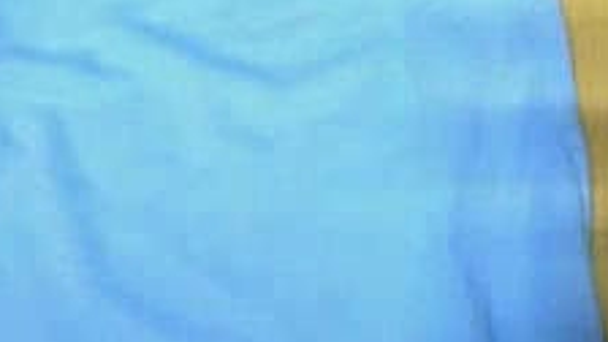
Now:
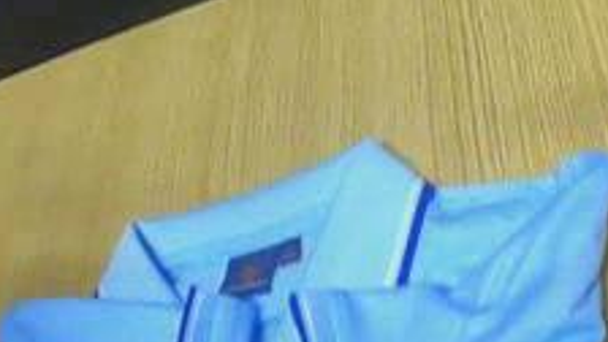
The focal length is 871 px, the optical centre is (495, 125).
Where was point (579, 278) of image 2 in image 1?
out of view
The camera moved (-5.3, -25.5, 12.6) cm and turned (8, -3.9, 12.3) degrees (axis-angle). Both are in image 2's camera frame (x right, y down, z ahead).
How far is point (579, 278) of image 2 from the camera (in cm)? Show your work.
In image 1: out of view, so can't triangulate
Depth ≈ 29.0 cm
